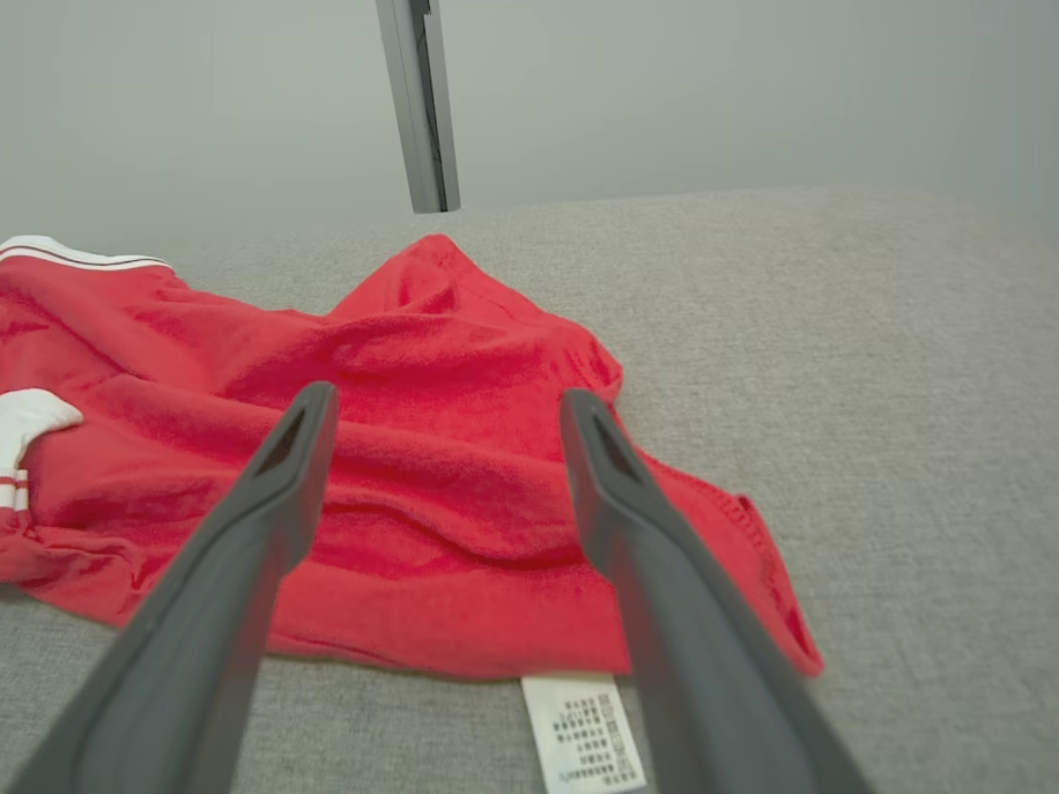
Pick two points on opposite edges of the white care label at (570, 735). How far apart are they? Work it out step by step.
Real span ≈ 2.5 cm
Edges: (535, 743), (628, 722)
Span in pixels = sqrt((628 - 535)^2 + (743 - 722)^2) = 95 px
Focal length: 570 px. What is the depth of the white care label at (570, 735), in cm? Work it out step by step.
Distance from the camera = focal length * real span / span in pixels = 570 * 2.5 / 95 = 15.0 cm
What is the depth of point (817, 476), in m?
0.196
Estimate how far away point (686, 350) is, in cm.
25.4
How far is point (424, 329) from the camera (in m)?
0.240
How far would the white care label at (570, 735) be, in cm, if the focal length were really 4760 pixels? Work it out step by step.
Distance from the camera = focal length * real span / span in pixels = 4760 * 2.5 / 95 = 125.3 cm
